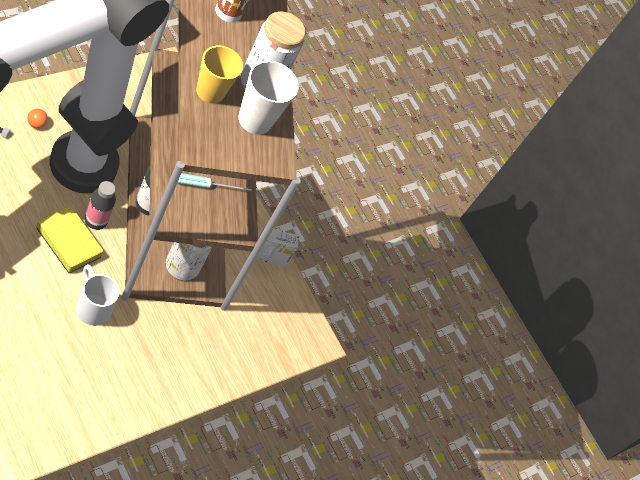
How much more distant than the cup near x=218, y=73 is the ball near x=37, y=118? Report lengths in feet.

1.3 feet

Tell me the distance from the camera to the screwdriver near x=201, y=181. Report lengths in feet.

7.1 feet

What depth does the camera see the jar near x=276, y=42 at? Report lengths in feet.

6.3 feet

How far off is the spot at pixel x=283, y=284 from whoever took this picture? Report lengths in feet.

8.0 feet

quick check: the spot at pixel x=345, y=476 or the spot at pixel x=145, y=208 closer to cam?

the spot at pixel x=145, y=208

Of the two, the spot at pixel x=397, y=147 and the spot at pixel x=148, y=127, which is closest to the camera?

the spot at pixel x=148, y=127

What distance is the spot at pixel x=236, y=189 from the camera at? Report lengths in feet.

7.2 feet

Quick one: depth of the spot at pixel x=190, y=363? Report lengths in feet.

7.5 feet

